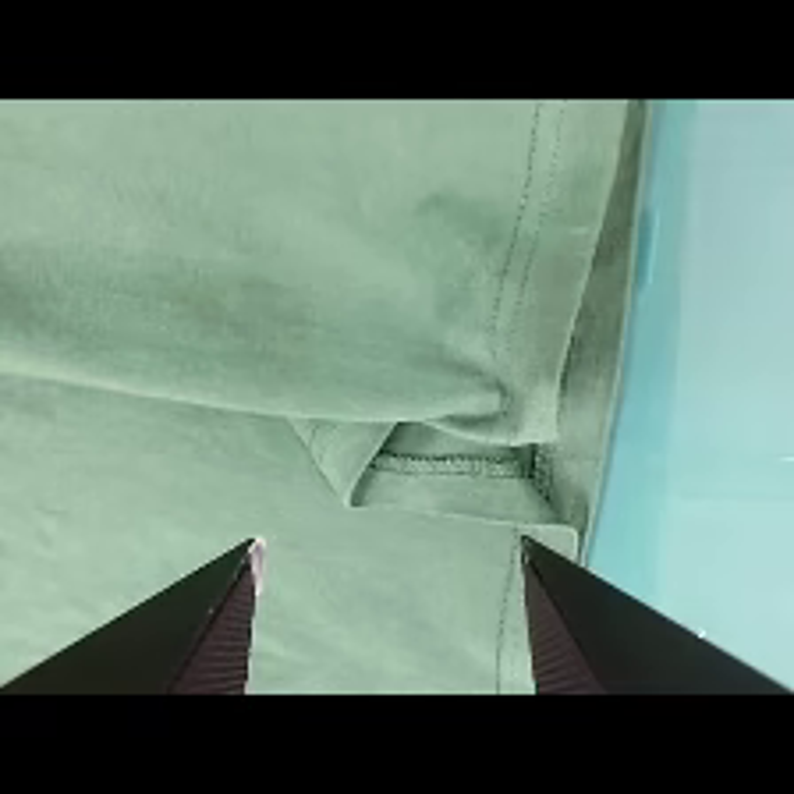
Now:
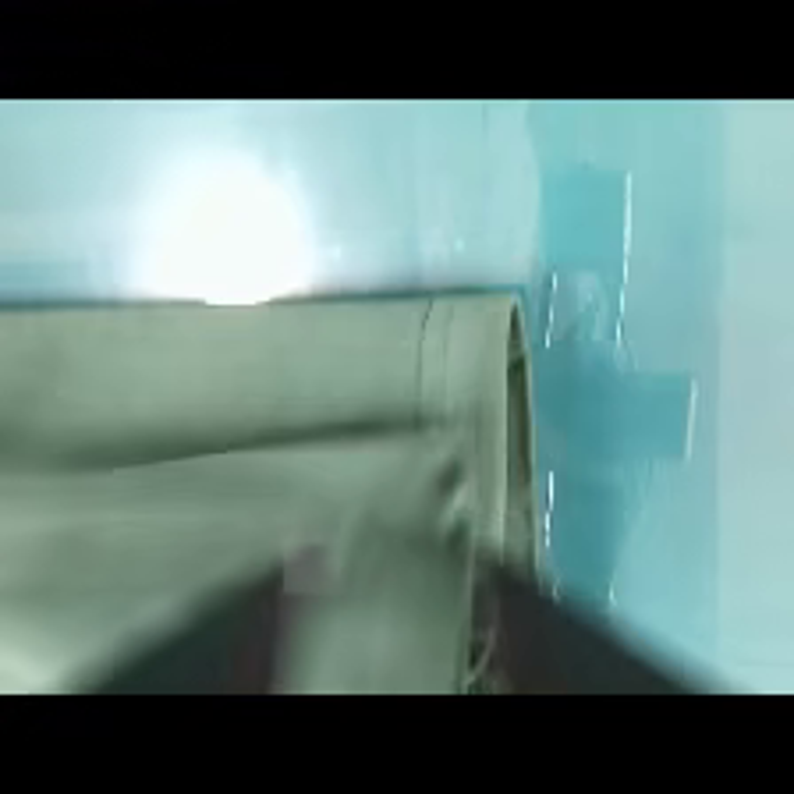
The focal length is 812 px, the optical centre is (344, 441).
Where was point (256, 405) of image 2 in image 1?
[235, 249]
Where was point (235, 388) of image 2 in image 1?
[214, 233]
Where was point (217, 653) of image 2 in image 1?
on the gripper
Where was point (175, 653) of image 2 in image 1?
on the gripper
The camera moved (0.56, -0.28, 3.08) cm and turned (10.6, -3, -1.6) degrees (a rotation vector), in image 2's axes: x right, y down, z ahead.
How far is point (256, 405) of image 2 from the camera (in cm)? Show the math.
In image 1: (235, 249)
Lens distortion: small
Corrected for the turn = (235, 249) rotated by (-10.6, 3, 1.6) degrees = (284, 401)
Parallax in x = 284 − 256 = 28 px
Pixels from centre = 284 − 344 = -60 px
Depth = (focal length × move right − pixels from centre × move ahead) / parallax = (812 × 0.56 − (-60) × 3.08) / 28 = (454.72 − (-184.8)) / 28 = 639.52 / 28 = 22.8 cm
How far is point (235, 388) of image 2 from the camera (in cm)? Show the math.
In image 1: (214, 233)
Lens distortion: small
Corrected for the turn = (214, 233) rotated by (-10.6, 3, 1.6) degrees = (264, 386)
Parallax in x = 264 − 235 = 29 px
Pixels from centre = 264 − 344 = -80 px
Depth = (focal length × move right − pixels from centre × move ahead) / parallax = (812 × 0.56 − (-80) × 3.08) / 29 = (454.72 − (-246.4)) / 29 = 701.12 / 29 = 24.2 cm
